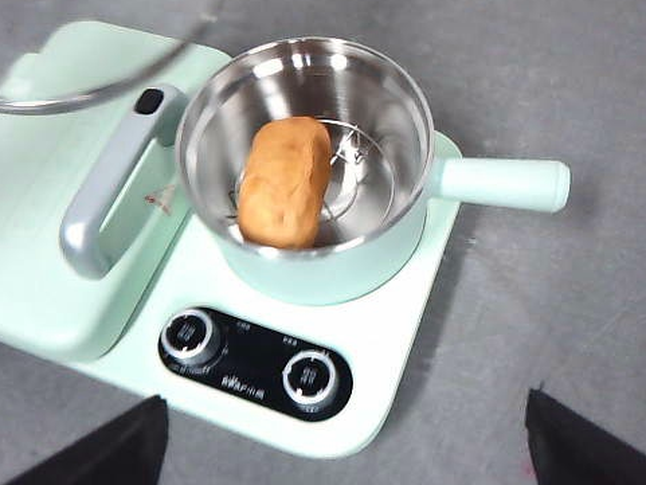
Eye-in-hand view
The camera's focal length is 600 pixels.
Query: Give me the depth of the surface at (274, 478).
Result: Around 41.6 cm.
Query: Where along the depth axis is the surface at (367, 477), counting from the camera?
Result: Around 41.0 cm.
Query: At what distance from the camera does the surface at (35, 186) appear?
Result: Around 43.6 cm.
Query: Which is farther out, the surface at (449, 290) or the surface at (606, 464)?
Result: The surface at (449, 290).
